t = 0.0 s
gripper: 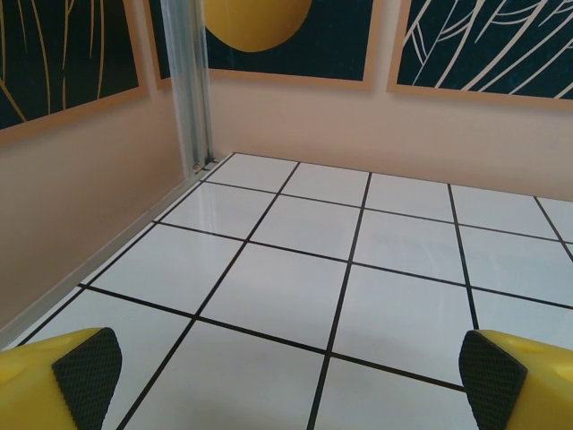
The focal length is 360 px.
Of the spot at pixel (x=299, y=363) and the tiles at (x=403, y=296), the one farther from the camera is the tiles at (x=403, y=296).
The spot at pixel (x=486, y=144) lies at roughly 43.8 cm from the camera.
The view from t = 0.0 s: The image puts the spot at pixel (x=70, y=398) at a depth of 7.5 cm.
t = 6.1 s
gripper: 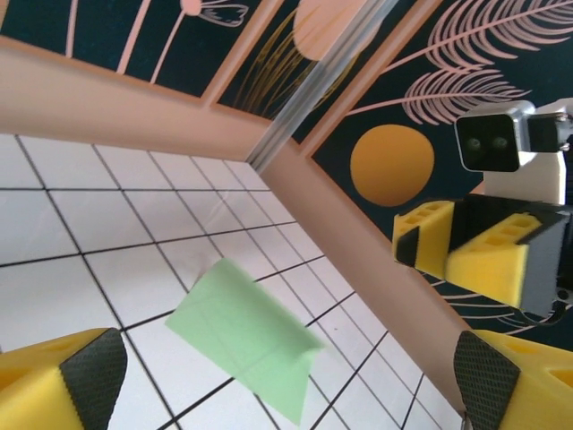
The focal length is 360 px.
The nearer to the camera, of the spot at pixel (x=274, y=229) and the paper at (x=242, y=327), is the paper at (x=242, y=327).
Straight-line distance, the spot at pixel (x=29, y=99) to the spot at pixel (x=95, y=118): 9.2 cm.
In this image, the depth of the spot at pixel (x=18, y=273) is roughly 32.7 cm.
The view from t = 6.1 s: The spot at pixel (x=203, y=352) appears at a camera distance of 39.7 cm.
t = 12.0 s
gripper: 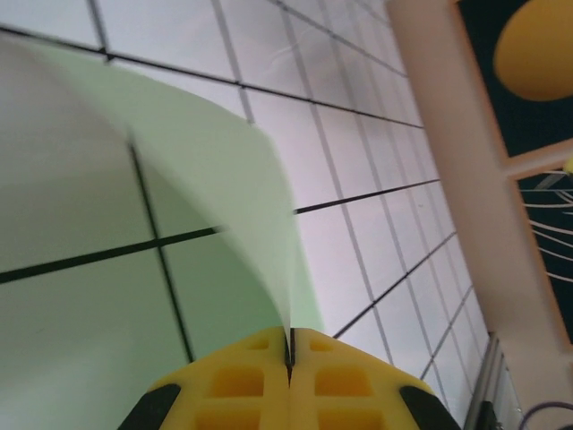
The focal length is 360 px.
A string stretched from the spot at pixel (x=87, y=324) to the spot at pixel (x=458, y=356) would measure 48.6 cm.
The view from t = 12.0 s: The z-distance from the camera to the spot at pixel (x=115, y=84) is 17.9 cm.
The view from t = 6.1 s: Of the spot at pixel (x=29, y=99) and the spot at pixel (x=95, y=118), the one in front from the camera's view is the spot at pixel (x=29, y=99).
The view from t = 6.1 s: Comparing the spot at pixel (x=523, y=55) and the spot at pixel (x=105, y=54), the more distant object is the spot at pixel (x=523, y=55).
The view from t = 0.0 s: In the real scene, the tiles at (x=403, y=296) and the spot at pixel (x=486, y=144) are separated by 26.6 cm, point to point.
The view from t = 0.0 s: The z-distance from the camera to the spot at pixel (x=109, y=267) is 30.9 cm.
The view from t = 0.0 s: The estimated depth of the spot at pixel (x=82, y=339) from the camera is 8.2 cm.
